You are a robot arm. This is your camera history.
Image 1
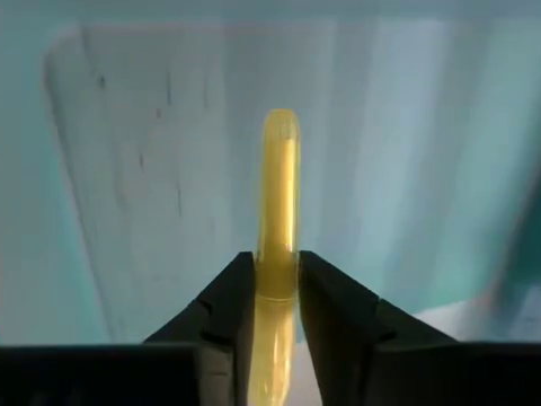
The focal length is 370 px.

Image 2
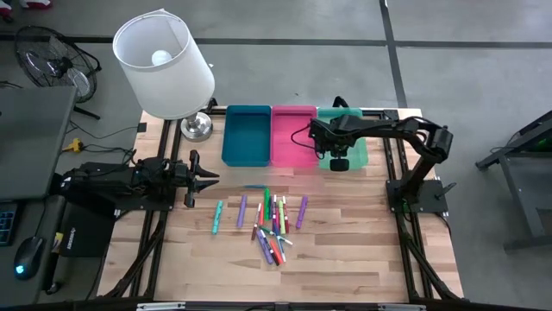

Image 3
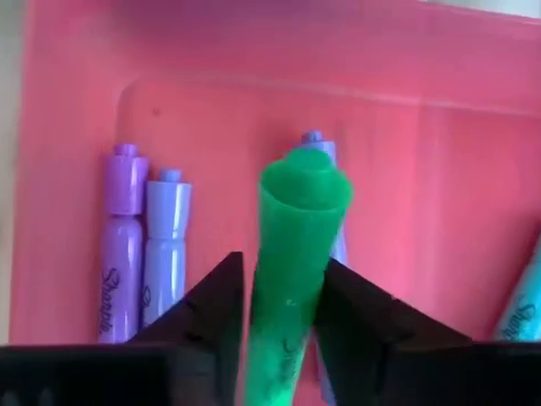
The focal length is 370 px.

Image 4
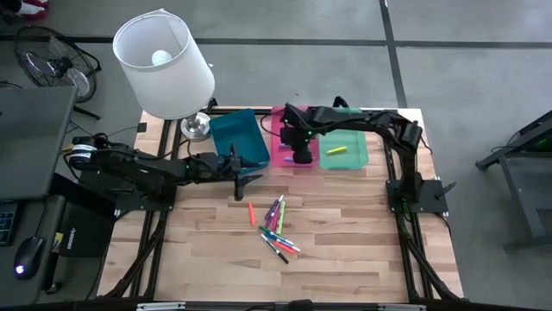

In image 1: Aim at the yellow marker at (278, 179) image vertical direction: Up.
